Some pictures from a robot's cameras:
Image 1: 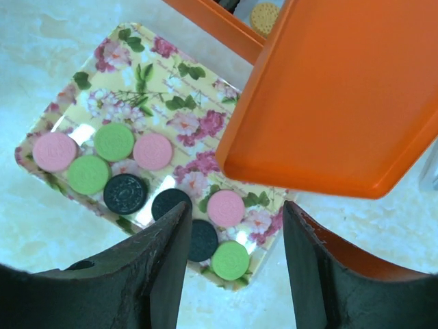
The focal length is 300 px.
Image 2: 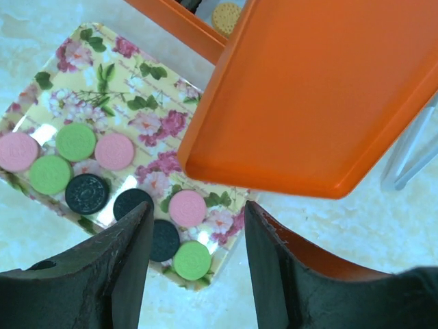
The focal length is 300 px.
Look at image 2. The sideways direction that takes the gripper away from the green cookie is right.
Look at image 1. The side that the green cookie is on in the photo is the left.
